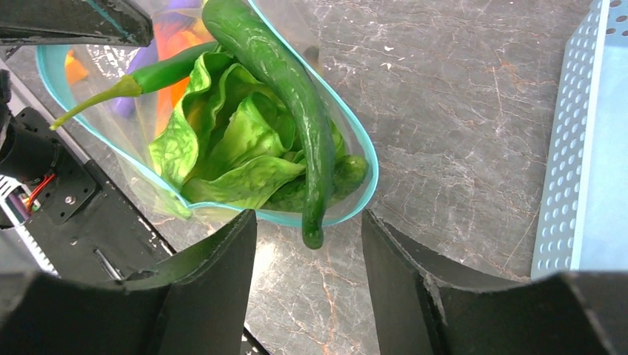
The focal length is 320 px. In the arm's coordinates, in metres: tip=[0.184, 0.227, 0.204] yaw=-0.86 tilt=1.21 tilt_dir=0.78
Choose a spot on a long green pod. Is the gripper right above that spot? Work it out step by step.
Long green pod: at (158, 75)
Going straight down, the gripper lands at: (311, 216)
Gap right in the picture ≈ -0.081 m
Gap up in the picture ≈ 0.076 m
Picture right, in the arm's axes = (cos(yaw), sin(yaw)) = (cos(-0.86), sin(-0.86)) = (0.652, -0.758)
Picture up, in the arm's axes = (-sin(yaw), cos(yaw)) = (0.758, 0.652)
Move = gap right × picture right + gap up × picture up = -0.081 × (0.652, -0.758) + 0.076 × (0.758, 0.652) = (0.005, 0.111) m
Goal = tip + move = (0.184, 0.227) + (0.005, 0.111) = (0.189, 0.338) m
Distance to move = √(0.005² + 0.111²) = 0.111 m
Lined up (within 0.02 m)? 0.111 ≥ 0.02, so no
